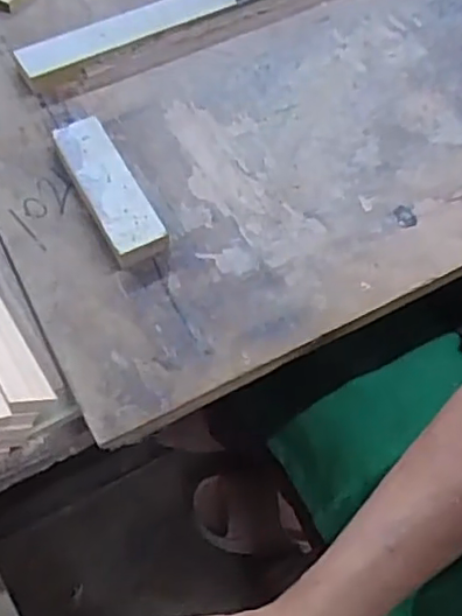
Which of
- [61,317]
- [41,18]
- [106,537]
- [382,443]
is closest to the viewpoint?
[61,317]

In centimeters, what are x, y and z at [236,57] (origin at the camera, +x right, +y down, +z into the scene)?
(0.4, -18.0, 50.7)

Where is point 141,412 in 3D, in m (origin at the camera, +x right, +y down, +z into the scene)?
(-0.045, 0.054, 0.376)

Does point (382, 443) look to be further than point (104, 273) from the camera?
Yes

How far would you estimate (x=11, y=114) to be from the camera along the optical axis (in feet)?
1.56

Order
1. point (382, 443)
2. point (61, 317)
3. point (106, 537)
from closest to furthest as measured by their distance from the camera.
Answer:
point (61, 317)
point (382, 443)
point (106, 537)

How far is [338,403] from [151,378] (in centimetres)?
16.1

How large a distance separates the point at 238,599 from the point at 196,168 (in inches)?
29.67

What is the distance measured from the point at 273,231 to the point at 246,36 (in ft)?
0.57

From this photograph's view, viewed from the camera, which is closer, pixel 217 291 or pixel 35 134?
pixel 217 291

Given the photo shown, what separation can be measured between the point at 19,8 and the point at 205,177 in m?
0.20

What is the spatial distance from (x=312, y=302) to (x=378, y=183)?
0.329 feet

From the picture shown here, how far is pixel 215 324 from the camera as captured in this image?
0.40 metres

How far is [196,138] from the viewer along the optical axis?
0.47 meters

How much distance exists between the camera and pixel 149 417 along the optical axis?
0.38m

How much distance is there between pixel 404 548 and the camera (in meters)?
0.34

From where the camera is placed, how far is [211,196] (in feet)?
1.46

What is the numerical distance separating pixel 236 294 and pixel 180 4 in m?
0.23

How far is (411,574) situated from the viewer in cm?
34.3

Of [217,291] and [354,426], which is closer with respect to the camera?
[217,291]

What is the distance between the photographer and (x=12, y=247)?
16.75 inches

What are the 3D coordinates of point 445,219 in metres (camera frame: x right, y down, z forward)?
(0.135, -0.056, 0.441)

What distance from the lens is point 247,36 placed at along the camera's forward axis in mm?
516
